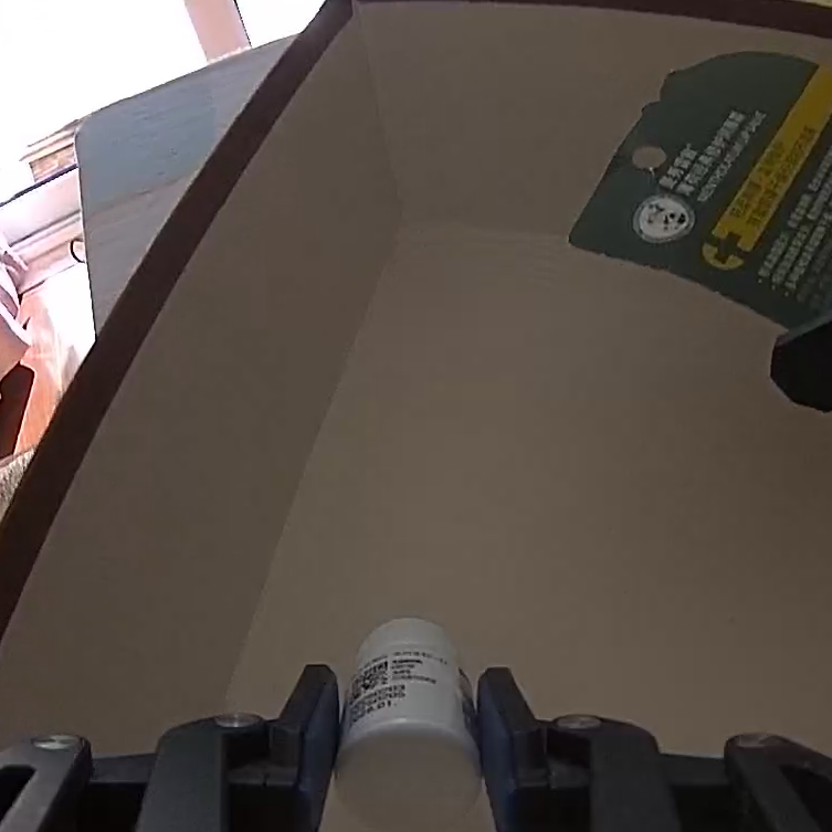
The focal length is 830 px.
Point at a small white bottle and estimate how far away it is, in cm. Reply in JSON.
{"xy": [406, 766], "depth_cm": 12.2}
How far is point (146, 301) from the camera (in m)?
0.178
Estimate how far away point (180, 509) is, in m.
0.203
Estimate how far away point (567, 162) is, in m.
0.286
